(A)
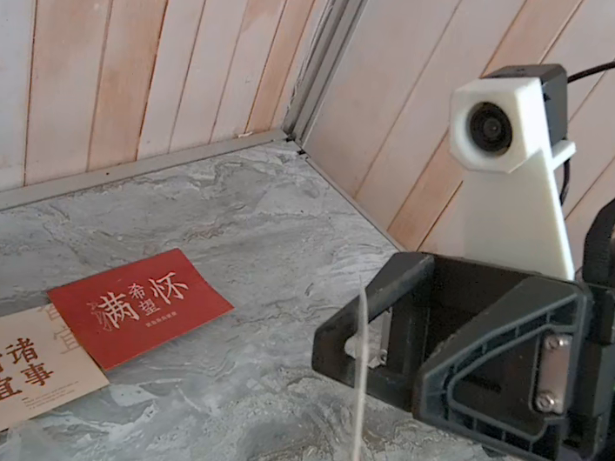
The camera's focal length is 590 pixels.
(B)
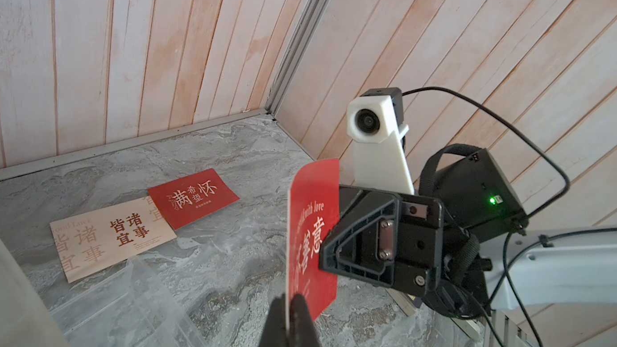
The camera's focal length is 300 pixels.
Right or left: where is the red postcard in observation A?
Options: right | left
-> left
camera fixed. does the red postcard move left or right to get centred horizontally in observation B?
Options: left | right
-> right
